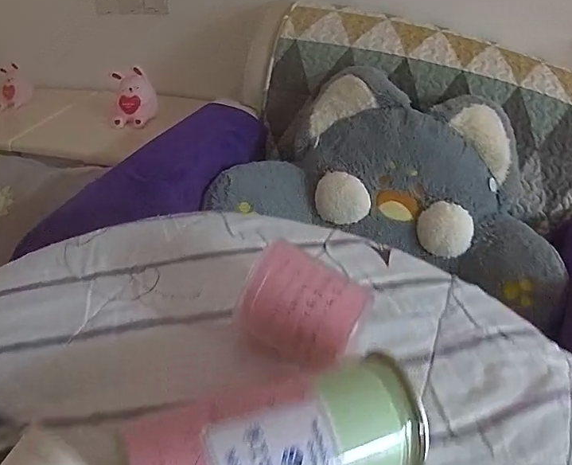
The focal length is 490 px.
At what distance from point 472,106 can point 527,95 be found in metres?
0.146

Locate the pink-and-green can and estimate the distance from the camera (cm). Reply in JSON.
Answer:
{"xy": [272, 455], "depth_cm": 18.1}

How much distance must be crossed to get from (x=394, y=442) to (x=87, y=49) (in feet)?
4.986

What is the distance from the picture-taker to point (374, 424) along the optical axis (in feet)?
0.651

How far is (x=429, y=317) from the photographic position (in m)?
0.341

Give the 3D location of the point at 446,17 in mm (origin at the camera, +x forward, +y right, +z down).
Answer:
(986, 363, -493)

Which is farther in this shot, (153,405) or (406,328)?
(406,328)

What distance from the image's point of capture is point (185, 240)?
394mm

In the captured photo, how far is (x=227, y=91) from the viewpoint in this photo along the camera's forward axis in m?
1.308

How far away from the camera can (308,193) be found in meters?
0.867

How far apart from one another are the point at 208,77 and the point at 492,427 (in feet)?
4.006

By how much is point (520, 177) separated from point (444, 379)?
2.118ft

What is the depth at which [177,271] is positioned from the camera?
0.361m

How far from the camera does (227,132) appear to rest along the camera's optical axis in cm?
93.5

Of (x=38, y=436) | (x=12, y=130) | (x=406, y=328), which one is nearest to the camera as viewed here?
(x=38, y=436)

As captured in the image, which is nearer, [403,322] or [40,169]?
[403,322]

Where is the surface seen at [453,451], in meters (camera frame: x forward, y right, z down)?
(0.252, 0.100, 0.119)

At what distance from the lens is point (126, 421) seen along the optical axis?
0.252 meters
